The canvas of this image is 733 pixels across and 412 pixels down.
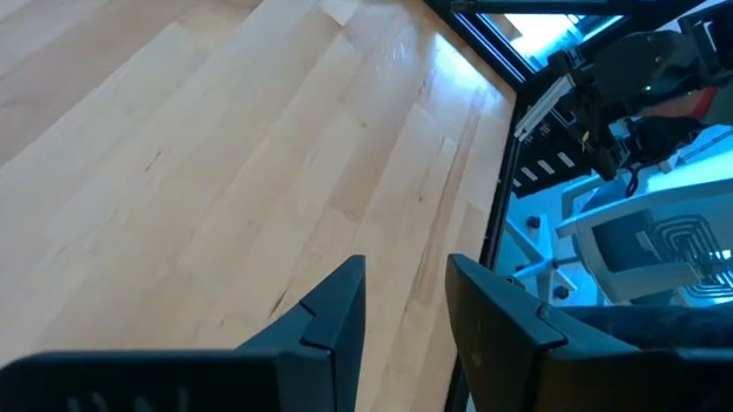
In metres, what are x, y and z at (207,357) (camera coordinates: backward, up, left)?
(-0.035, -0.014, 0.015)

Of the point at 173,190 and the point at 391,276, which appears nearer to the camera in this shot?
the point at 173,190

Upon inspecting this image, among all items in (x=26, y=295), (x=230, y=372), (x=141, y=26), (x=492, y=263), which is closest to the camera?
(x=230, y=372)

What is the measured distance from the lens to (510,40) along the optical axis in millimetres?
733

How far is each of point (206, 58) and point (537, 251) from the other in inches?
67.28

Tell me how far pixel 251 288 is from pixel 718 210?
4.371 ft

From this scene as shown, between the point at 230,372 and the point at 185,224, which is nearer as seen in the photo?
the point at 230,372

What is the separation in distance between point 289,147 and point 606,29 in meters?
0.55

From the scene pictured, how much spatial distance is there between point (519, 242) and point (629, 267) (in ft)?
1.78

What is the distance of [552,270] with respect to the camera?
176.7cm

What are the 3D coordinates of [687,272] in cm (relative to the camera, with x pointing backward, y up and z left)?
(-114.5, -20.4, -97.9)

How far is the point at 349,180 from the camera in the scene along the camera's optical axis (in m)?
0.46

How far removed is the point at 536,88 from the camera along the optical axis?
0.70 meters

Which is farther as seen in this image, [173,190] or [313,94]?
[313,94]

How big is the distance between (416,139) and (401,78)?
9.8cm

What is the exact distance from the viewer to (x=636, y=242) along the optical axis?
1.24 meters

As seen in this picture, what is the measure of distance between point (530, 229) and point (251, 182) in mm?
1857

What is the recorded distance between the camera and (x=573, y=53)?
0.63 meters

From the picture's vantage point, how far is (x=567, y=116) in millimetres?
744

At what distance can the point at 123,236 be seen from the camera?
312 millimetres

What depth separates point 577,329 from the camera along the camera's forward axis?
0.06m

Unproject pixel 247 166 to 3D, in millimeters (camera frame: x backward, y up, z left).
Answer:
(-390, 41, 122)

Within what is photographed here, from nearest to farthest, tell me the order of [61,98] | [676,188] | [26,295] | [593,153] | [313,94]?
1. [26,295]
2. [61,98]
3. [313,94]
4. [593,153]
5. [676,188]
